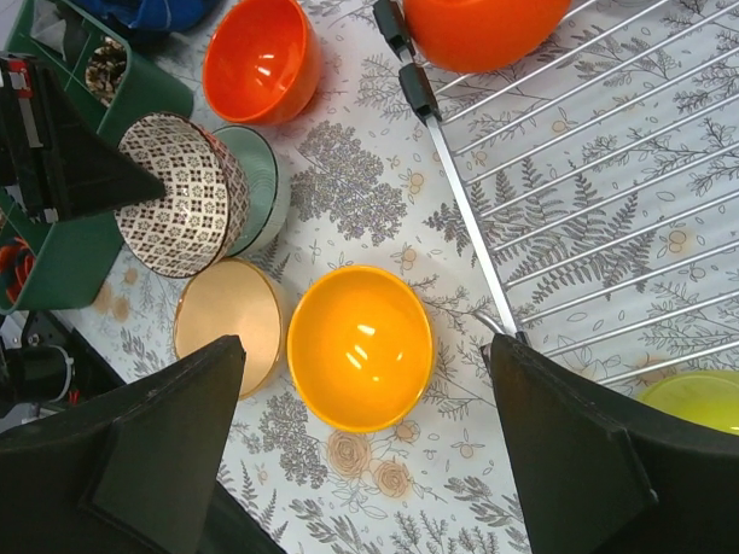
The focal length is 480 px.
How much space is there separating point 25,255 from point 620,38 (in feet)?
2.01

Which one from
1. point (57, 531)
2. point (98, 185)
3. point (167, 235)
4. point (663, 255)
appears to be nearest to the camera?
point (57, 531)

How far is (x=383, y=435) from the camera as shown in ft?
1.19

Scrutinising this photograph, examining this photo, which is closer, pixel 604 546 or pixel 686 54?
pixel 604 546

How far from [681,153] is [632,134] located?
0.03 m

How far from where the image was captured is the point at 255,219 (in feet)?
1.21

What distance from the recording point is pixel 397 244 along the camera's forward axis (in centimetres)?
37.5

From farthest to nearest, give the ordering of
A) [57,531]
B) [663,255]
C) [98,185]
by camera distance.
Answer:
1. [98,185]
2. [663,255]
3. [57,531]

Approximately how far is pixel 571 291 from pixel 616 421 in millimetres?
249

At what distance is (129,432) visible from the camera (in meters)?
0.08

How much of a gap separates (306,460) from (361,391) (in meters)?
0.10

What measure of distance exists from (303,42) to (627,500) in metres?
0.37

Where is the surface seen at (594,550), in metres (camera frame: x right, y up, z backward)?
(0.039, -0.048, -0.081)

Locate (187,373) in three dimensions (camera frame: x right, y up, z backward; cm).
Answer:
(-4.1, -2.2, -10.8)

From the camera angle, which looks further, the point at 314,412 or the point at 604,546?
the point at 314,412

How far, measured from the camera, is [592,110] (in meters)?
0.32

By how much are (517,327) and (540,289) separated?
7.1 centimetres

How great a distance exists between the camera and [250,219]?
367 millimetres

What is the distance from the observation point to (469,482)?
0.33m

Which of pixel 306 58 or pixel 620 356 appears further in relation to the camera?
pixel 306 58

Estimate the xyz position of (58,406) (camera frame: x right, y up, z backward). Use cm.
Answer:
(-35.2, -14.6, -52.9)

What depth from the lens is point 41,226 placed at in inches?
20.54

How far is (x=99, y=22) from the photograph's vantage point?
17.86 inches
